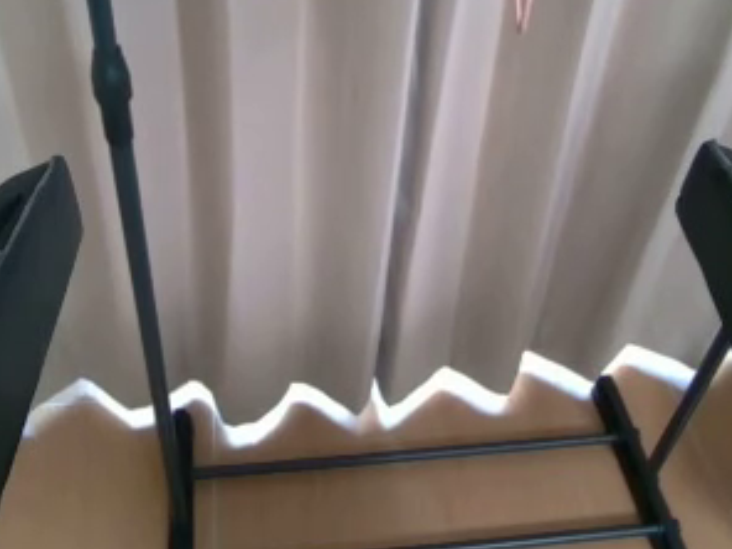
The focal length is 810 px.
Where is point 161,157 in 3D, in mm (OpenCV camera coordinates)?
(-263, -151, 1021)

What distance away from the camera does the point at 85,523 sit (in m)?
1.310

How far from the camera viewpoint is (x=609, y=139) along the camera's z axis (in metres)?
1.155

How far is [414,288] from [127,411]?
0.581 meters

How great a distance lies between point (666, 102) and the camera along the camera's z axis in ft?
3.534

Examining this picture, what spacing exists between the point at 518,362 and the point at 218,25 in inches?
33.04

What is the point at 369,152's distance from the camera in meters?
1.037

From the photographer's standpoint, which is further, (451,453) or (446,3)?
(451,453)

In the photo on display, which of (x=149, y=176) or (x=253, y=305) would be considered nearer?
(x=149, y=176)

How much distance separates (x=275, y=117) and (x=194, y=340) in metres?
0.468

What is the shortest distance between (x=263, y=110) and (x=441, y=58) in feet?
0.734

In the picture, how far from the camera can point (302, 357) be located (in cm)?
141.0

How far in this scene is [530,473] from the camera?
141.8 centimetres

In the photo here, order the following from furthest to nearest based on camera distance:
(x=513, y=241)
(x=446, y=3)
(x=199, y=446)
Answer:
(x=199, y=446) > (x=513, y=241) > (x=446, y=3)

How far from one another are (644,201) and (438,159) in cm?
35.3

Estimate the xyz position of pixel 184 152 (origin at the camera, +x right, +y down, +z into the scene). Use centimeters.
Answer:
(-23.4, -15.7, 102.0)

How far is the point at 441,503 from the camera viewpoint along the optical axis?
4.496ft

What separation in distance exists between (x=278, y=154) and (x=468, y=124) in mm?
250

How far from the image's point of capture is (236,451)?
141.2 centimetres

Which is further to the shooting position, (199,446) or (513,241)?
(199,446)

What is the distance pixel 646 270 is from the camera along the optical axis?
1.302 m

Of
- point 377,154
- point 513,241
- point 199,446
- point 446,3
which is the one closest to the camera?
point 446,3

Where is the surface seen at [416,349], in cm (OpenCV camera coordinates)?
(8.3, 12.5, 137.6)
